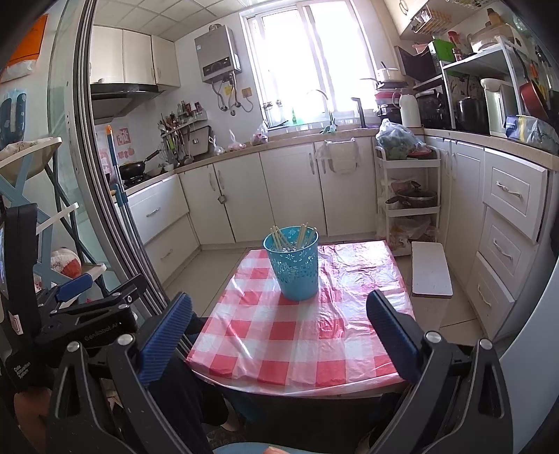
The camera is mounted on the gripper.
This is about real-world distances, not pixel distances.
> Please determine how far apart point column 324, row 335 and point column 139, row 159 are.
219.6cm
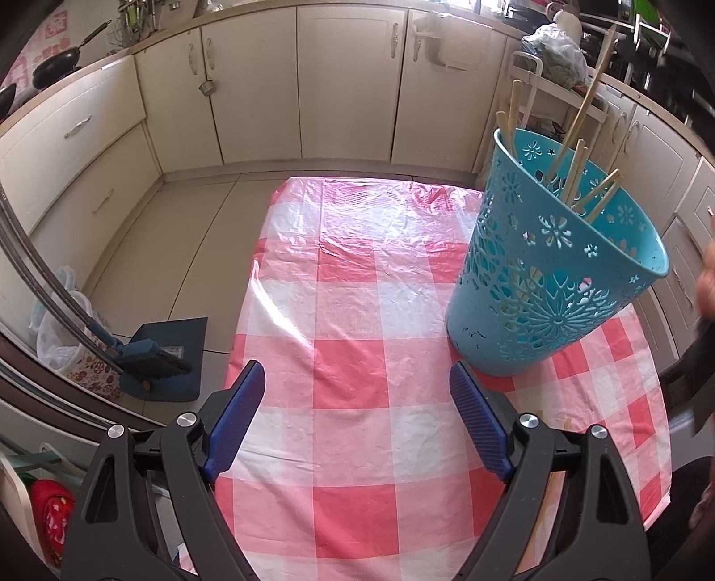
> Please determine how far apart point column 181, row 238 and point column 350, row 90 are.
82.8cm
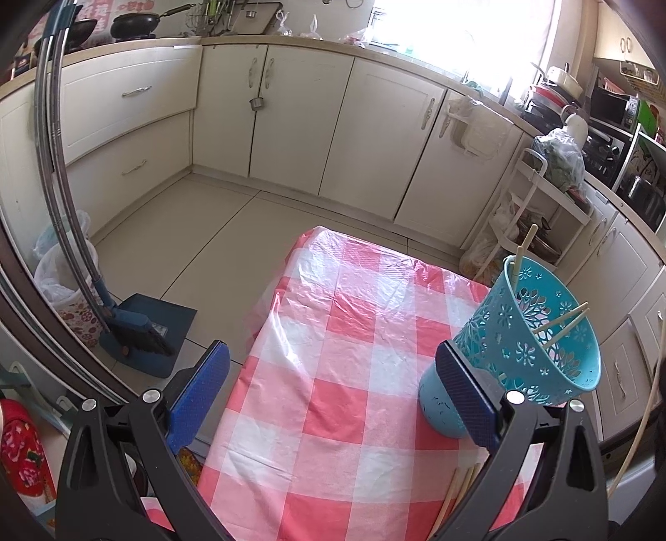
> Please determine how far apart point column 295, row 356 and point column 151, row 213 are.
111.0cm
